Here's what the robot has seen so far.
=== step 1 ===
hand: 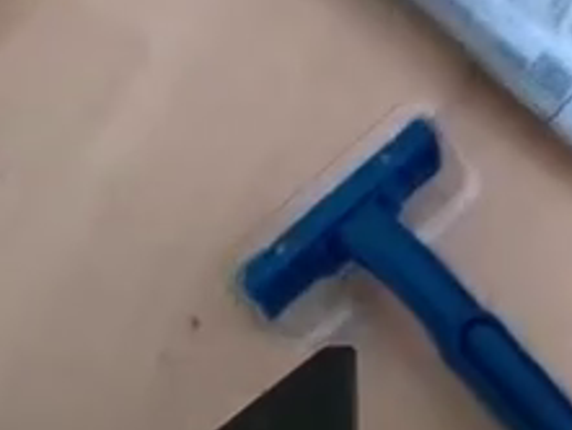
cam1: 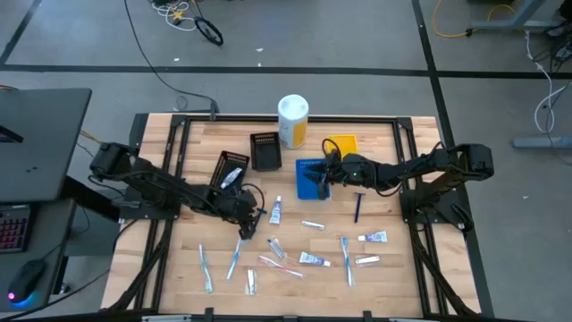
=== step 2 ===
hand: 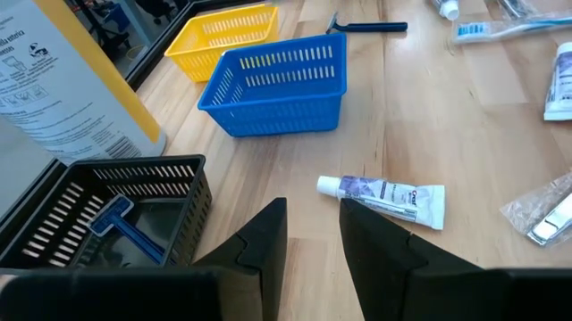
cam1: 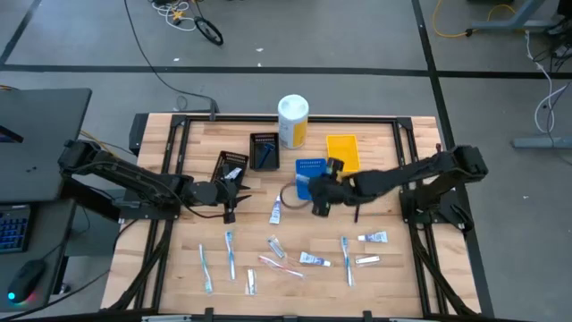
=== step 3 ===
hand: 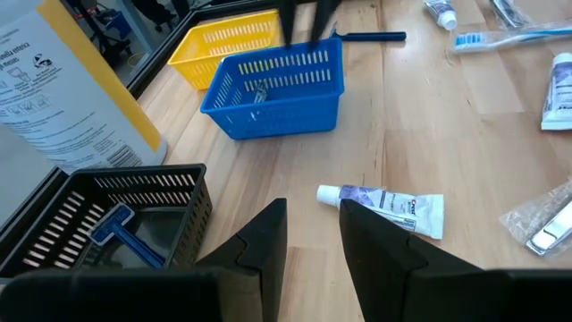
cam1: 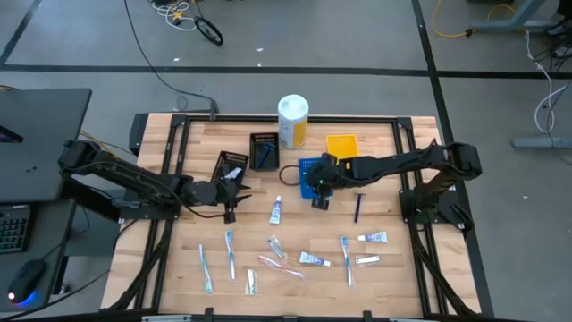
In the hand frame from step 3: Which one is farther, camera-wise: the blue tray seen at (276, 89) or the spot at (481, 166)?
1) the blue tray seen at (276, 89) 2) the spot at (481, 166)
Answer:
1) the blue tray seen at (276, 89)
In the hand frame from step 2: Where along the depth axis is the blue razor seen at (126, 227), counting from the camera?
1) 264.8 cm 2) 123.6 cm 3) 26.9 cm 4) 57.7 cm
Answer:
3) 26.9 cm
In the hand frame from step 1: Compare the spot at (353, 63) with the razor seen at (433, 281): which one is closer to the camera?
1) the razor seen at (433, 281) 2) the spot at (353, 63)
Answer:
1) the razor seen at (433, 281)
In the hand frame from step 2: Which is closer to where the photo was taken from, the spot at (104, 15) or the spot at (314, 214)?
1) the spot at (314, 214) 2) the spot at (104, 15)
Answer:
1) the spot at (314, 214)
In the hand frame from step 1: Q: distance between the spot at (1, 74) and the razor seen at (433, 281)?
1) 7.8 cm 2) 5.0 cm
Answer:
1) 7.8 cm
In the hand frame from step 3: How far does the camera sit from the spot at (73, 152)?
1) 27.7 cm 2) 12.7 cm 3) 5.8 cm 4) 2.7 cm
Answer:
1) 27.7 cm
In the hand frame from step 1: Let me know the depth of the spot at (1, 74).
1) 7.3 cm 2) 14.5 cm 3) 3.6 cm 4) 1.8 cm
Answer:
2) 14.5 cm
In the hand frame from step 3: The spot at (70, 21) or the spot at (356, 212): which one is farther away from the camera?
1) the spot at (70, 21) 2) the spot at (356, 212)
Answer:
1) the spot at (70, 21)
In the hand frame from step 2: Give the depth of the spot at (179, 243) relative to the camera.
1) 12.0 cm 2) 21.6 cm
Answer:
2) 21.6 cm
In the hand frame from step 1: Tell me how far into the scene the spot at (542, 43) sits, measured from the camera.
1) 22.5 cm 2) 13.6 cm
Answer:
2) 13.6 cm
